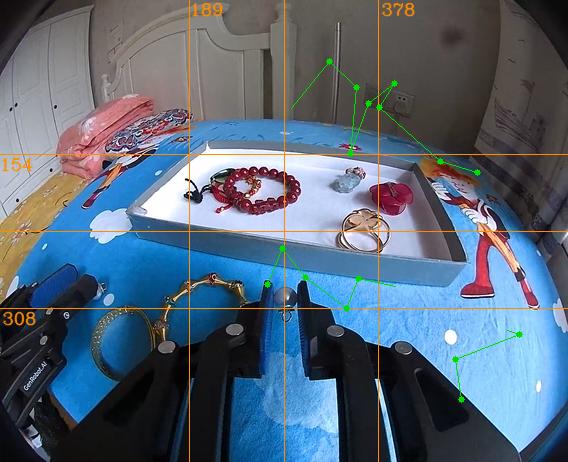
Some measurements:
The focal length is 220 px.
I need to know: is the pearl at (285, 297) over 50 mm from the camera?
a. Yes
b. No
a
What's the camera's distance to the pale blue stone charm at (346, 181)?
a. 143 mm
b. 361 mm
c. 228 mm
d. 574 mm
c
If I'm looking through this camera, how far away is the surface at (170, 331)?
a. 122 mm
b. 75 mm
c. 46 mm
a
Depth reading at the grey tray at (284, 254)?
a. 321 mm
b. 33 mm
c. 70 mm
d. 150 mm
d
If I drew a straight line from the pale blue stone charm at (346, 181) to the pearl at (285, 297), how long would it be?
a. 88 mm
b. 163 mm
b
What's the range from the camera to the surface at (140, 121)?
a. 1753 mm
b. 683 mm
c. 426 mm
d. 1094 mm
b
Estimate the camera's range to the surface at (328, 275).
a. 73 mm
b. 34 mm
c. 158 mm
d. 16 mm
c
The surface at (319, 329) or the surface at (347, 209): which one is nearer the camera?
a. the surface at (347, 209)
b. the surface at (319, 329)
b
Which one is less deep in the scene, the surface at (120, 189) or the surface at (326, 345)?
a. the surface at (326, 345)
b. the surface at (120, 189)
a
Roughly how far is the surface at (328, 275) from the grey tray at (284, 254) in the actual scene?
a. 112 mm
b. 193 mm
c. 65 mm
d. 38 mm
d
